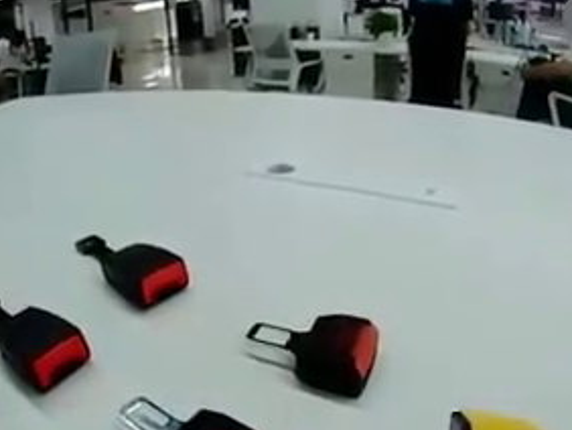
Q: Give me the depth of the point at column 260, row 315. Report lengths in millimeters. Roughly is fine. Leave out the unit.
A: 340
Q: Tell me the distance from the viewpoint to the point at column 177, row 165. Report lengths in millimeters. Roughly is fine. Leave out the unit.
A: 687
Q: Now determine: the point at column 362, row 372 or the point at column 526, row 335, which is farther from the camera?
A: point at column 526, row 335
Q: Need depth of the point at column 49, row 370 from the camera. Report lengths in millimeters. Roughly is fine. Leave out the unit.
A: 246
